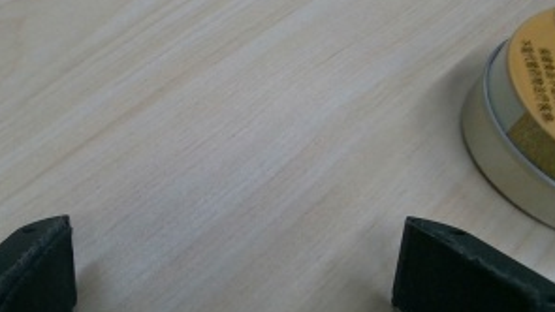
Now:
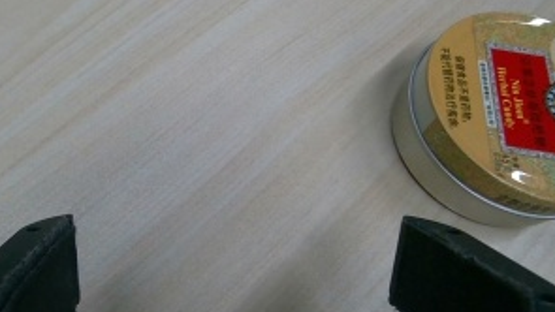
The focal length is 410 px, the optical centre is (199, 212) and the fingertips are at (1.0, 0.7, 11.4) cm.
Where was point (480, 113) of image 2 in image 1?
out of view
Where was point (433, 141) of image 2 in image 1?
[523, 141]
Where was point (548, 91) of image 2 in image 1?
out of view
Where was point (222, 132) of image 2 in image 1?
[270, 140]
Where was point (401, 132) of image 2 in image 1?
[476, 138]
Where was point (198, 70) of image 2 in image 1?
[242, 78]
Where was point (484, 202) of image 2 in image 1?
out of view
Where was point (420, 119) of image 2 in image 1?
[503, 117]
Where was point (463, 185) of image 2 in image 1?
out of view
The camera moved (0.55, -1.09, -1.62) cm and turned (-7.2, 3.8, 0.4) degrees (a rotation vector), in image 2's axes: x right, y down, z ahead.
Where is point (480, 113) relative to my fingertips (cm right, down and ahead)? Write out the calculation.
In image 1: out of view, so can't triangulate
Depth by eye: about 12.1 cm
Right of the camera = (x - centre x) * depth / focal length = (480 - 199) * 12.1 / 410 = 8.3 cm
Down from the camera = (y - centre y) * depth / focal length = (113 - 212) * 12.1 / 410 = -2.9 cm
Offset = (right, down, depth) - fingertips = (8.3, -2.9, 12.1) - (1.0, 0.7, 11.4) = (7.3, -3.6, 0.7) cm
Between the fingers? no
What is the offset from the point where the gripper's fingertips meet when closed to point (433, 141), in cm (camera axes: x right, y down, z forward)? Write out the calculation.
In image 1: (523, 141)
Lens distortion: small
With the camera's turn undone = (523, 141) rotated by (7.2, -3.8, -0.4) degrees = (489, 89)
Shift in x = 489 - 433 = 56 px
Pixels from centre = 489 - 199 = 290 px
Depth = (focal length * move right - pixels from centre * move ahead) / shift = (410 * 0.55 - 290 * (-1.62)) / 56 = (225.5 - (-469.8)) / 56 = 695.3 / 56 = 12.4 cm
Right of the camera = (x - centre x) * depth / focal length = (433 - 199) * 12.4 / 410 = 7.1 cm
Down from the camera = (y - centre y) * depth / focal length = (141 - 212) * 12.4 / 410 = -2.1 cm
Offset = (right, down, depth) - fingertips = (7.1, -2.1, 12.4) - (1.0, 0.7, 11.4) = (6.1, -2.8, 1.0) cm
Between the fingers? no
